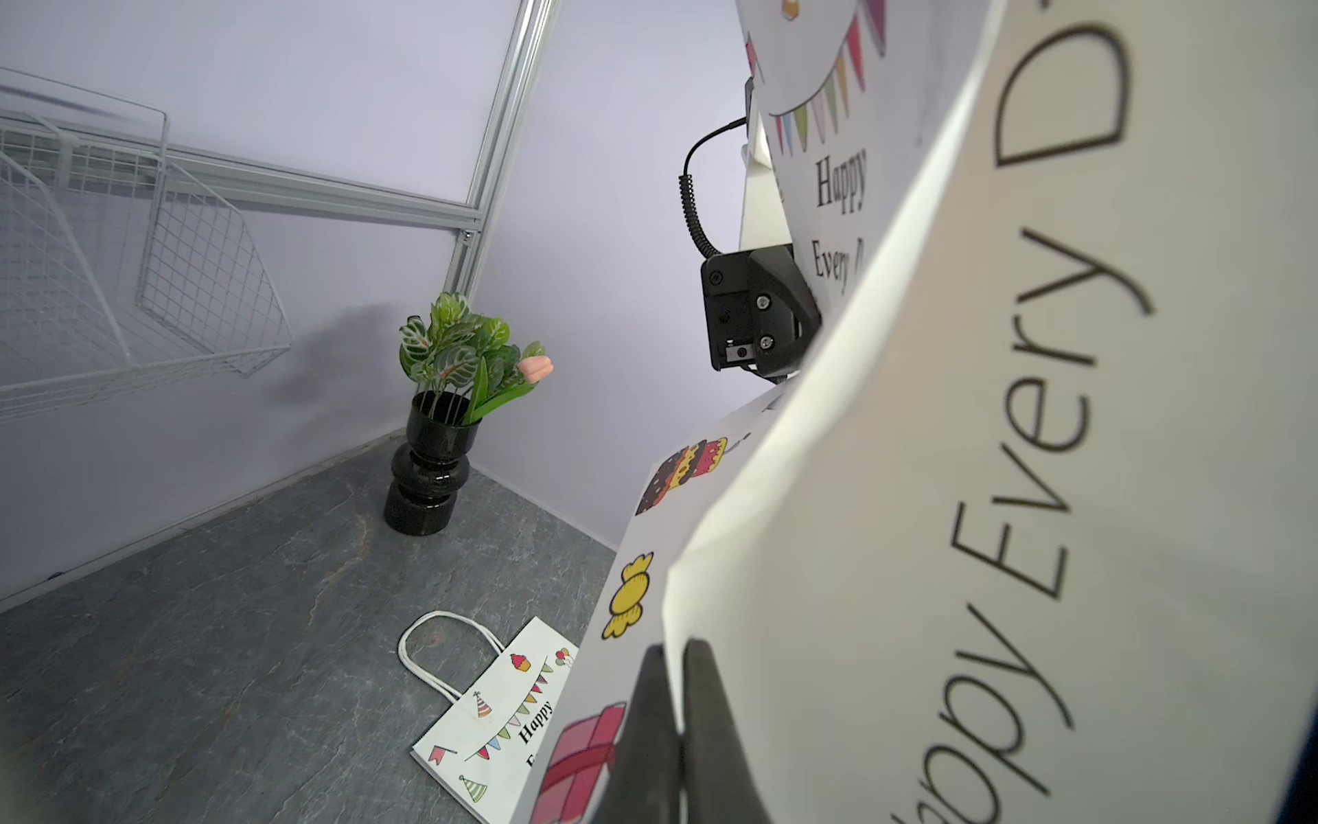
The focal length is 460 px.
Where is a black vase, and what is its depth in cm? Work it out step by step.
Pixel: (432, 470)
Edges: (408, 534), (454, 395)
Apparent size = √((454 − 408)² + (534 − 395)²) = 146 px
True size ≈ 20.0 cm
Depth = focal length × true size / apparent size = 460 × 20.0 / 146 = 63.0 cm
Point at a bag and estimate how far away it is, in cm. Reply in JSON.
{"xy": [478, 748], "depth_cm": 47.2}
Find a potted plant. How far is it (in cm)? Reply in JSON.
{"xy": [469, 370], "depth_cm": 62.9}
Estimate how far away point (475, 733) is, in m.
0.483
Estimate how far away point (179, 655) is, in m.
0.431
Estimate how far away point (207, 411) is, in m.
0.519
